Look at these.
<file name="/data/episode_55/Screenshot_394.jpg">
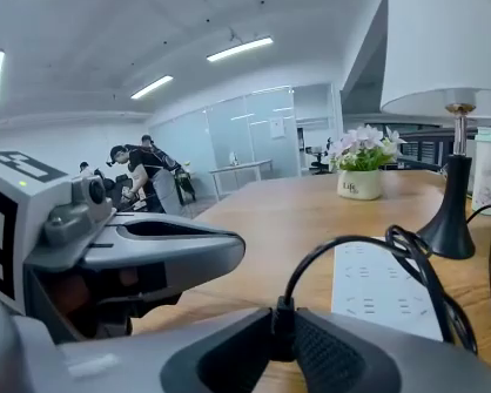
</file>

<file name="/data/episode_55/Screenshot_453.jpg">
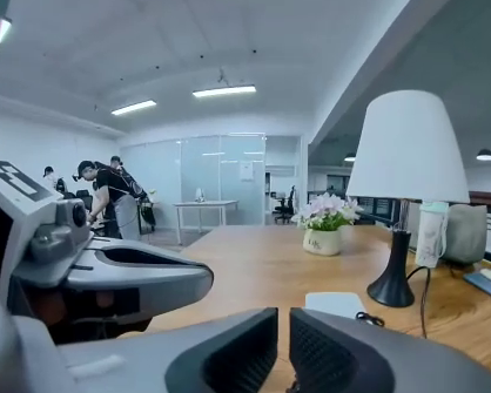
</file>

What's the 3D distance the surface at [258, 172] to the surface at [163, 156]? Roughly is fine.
The vector from the surface at [258, 172] to the surface at [163, 156] has a length of 2.5m.
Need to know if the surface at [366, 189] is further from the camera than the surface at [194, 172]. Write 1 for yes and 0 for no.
0
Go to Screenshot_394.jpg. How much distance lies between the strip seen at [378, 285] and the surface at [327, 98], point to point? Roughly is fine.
The real-world distance between the strip seen at [378, 285] and the surface at [327, 98] is approximately 4.6m.
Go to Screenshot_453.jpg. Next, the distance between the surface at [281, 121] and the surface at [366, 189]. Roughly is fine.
Straight-line distance, the surface at [281, 121] to the surface at [366, 189]: 4.3m.
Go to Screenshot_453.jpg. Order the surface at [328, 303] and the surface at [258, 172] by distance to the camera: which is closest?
When the surface at [328, 303] and the surface at [258, 172] are compared by distance to the camera, the closer is the surface at [328, 303].
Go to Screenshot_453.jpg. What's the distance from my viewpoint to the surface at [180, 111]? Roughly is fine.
From the lens, the surface at [180, 111] is about 4.4m away.
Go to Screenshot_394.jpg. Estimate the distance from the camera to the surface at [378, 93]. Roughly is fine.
From where the picture was taken, the surface at [378, 93] is about 4.1m away.
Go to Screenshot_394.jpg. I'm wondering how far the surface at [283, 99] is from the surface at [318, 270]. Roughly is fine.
A string stretched from the surface at [318, 270] to the surface at [283, 99] would measure 4.3m.
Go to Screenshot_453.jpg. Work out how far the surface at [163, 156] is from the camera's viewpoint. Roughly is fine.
Relative to the camera, the surface at [163, 156] sits at a depth of 4.6m.
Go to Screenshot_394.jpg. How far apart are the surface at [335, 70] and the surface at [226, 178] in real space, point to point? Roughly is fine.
The real-world distance between the surface at [335, 70] and the surface at [226, 178] is approximately 3.4m.
